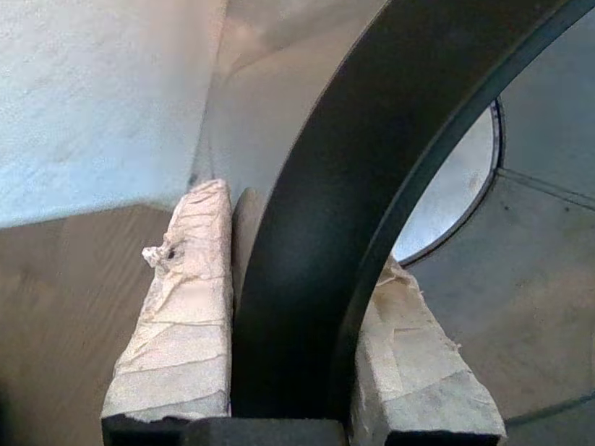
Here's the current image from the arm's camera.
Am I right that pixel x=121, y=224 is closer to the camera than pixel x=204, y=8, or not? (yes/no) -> no
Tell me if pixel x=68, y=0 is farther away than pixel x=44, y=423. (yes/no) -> no
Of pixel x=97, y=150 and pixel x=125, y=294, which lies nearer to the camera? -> pixel x=97, y=150
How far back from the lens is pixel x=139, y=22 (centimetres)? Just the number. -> 31.6
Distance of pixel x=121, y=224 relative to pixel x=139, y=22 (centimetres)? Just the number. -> 25.1
